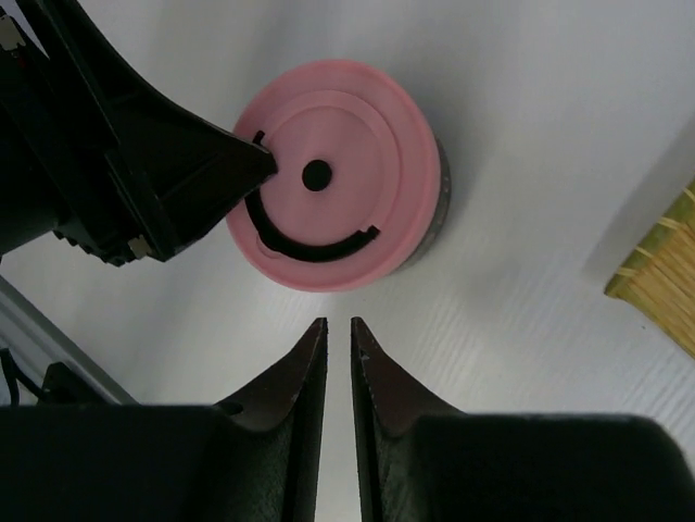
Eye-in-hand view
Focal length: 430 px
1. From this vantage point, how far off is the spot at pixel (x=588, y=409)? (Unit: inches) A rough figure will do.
9 in
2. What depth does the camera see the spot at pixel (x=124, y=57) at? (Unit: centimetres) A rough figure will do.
38 cm
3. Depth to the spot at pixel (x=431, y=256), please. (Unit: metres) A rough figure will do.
0.27 m
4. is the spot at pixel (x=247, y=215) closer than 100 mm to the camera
nope
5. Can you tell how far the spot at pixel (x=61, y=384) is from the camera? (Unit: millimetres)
419 mm
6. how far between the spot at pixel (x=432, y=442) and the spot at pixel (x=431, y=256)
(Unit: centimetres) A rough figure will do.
24 cm
